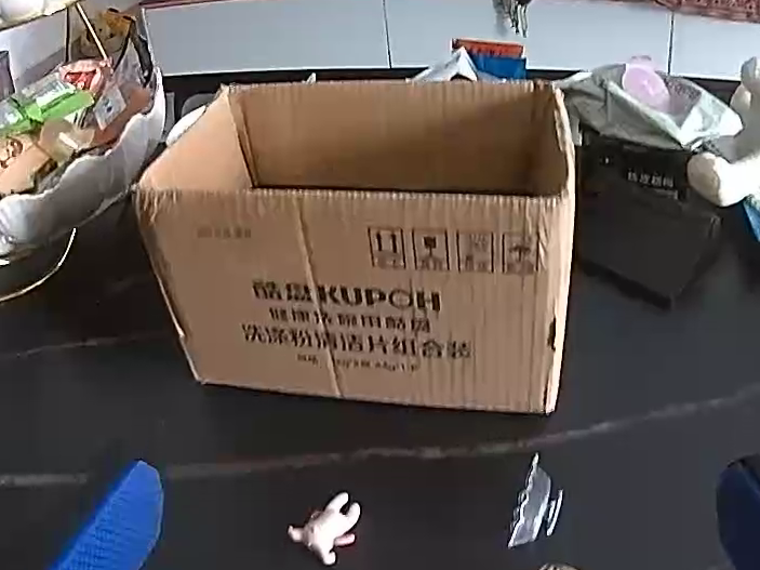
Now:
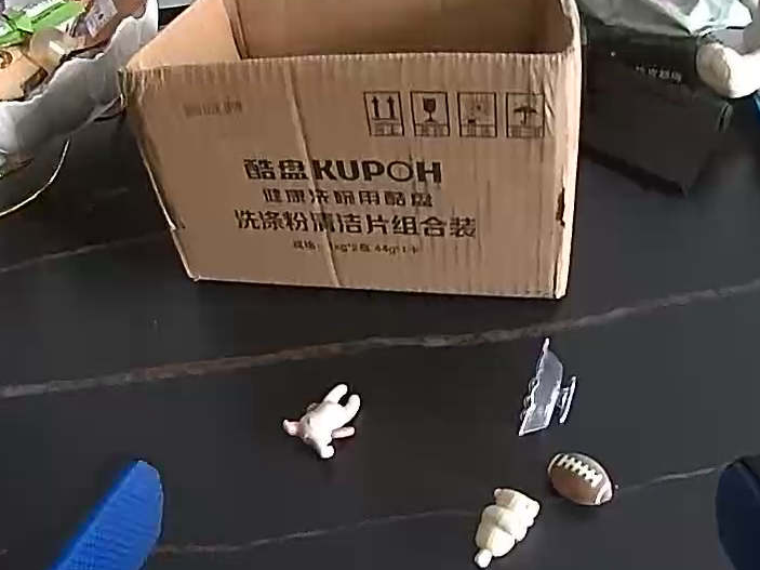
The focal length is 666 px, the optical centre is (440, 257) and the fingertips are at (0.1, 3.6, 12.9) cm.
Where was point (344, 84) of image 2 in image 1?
[349, 220]
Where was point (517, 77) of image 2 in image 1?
[513, 219]
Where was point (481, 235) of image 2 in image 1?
[476, 357]
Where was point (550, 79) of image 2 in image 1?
[545, 221]
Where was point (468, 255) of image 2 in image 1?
[464, 374]
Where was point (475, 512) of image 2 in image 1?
out of view
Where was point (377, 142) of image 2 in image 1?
[380, 272]
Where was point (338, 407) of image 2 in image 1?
[340, 515]
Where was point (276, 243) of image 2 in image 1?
[280, 355]
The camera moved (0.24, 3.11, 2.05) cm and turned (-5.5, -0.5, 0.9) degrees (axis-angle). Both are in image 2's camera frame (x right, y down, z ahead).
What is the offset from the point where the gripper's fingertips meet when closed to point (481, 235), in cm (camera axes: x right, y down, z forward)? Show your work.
In image 1: (476, 357)
Lens distortion: small
Corrected for the turn = (476, 357) rotated by (5.5, 0.5, -0.9) degrees = (483, 292)
Shift in y = 292 − 235 = 57 px
Pixels from centre = 292 − 257 = 35 px
Depth = (focal length × move down − pixels from centre × move ahead) / shift = (666 × 3.11 − 35 × 2.05) / 57 = (2071.26 − 71.75) / 57 = 1999.51 / 57 = 35.1 cm
Right of the camera = (x − centre x) × depth / focal length = (481 − 440) × 35.1 / 666 = 2.2 cm
Down from the camera = (y − centre y) × depth / focal length = (235 − 257) × 35.1 / 666 = -1.2 cm
Offset = (right, down, depth) − fingertips = (2.2, -1.2, 35.1) − (0.1, 3.6, 12.9) = (2.1, -4.8, 22.2) cm
Would the fingertips close on that exact spot? no
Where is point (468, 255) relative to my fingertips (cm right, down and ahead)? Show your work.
In image 1: (464, 374)
Lens distortion: small
Corrected for the turn = (464, 374) rotated by (5.5, 0.5, -0.9) degrees = (471, 309)
Shift in y = 309 − 255 = 54 px
Pixels from centre = 309 − 257 = 52 px
Depth = (focal length × move down − pixels from centre × move ahead) / shift = (666 × 3.11 − 52 × 2.05) / 54 = (2071.26 − 106.6) / 54 = 1964.66 / 54 = 36.4 cm
Right of the camera = (x − centre x) × depth / focal length = (468 − 440) × 36.4 / 666 = 1.5 cm
Down from the camera = (y − centre y) × depth / focal length = (255 − 257) × 36.4 / 666 = -0.1 cm
Offset = (right, down, depth) − fingertips = (1.5, -0.1, 36.4) − (0.1, 3.6, 12.9) = (1.4, -3.7, 23.5) cm
Would the fingertips close on that exact spot? no
